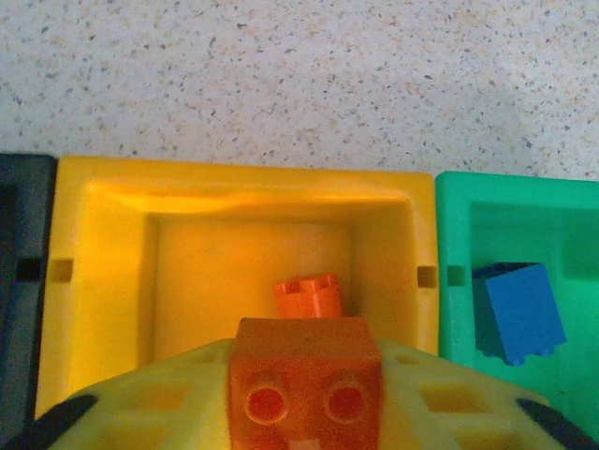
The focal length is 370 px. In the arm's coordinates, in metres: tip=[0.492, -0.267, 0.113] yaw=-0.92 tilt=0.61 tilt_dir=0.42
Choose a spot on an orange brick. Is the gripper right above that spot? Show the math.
Orange brick: pixel (304, 362)
Going straight down, the gripper lands at: (304, 358)
Gap right in the picture: about -0.002 m
Gap up in the picture: about 0.004 m
Picture right, in the arm's axes = (cos(yaw), sin(yaw)) = (cos(-0.92), sin(-0.92)) = (0.606, -0.796)
Picture up, in the arm's axes = (-sin(yaw), cos(yaw)) = (0.796, 0.606)
Move = gap right * picture right + gap up * picture up = -0.002 * (0.606, -0.796) + 0.004 * (0.796, 0.606) = (0.002, 0.004) m
Goal = tip + move = (0.492, -0.267) + (0.002, 0.004) = (0.494, -0.263) m
Length of the move = sqrt(0.002^2 + 0.004^2) = 0.004 m
Lined up (within 0.02 m)? 0.004 < 0.02, so yes
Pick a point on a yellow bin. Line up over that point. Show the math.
Yellow bin: pixel (104, 280)
Going straight down, the gripper lands at: (304, 358)
Gap right in the picture: about -0.062 m
Gap up in the picture: about 0.019 m
Picture right, in the arm's axes = (cos(yaw), sin(yaw)) = (cos(-0.92), sin(-0.92)) = (0.606, -0.796)
Picture up, in the arm's axes = (-sin(yaw), cos(yaw)) = (0.796, 0.606)
Move = gap right * picture right + gap up * picture up = -0.062 * (0.606, -0.796) + 0.019 * (0.796, 0.606) = (-0.022, 0.061) m
Goal = tip + move = (0.492, -0.267) + (-0.022, 0.061) = (0.470, -0.206) m
Length of the move = sqrt((-0.022)^2 + 0.061^2) = 0.065 m
Lined up before moving (within 0.02 m)? 0.065 >= 0.02, so no
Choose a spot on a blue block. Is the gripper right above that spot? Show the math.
Blue block: pixel (519, 309)
Going straight down, the gripper lands at: (304, 358)
Gap right in the picture: about 0.110 m
Gap up in the picture: about 0.004 m
Picture right, in the arm's axes = (cos(yaw), sin(yaw)) = (cos(-0.92), sin(-0.92)) = (0.606, -0.796)
Picture up, in the arm's axes = (-sin(yaw), cos(yaw)) = (0.796, 0.606)
Move = gap right * picture right + gap up * picture up = 0.110 * (0.606, -0.796) + 0.004 * (0.796, 0.606) = (0.070, -0.085) m
Goal = tip + move = (0.492, -0.267) + (0.070, -0.085) = (0.562, -0.352) m
Length of the move = sqrt(0.070^2 + (-0.085)^2) = 0.110 m
Lined up (within 0.02 m)? 0.110 >= 0.02, so no
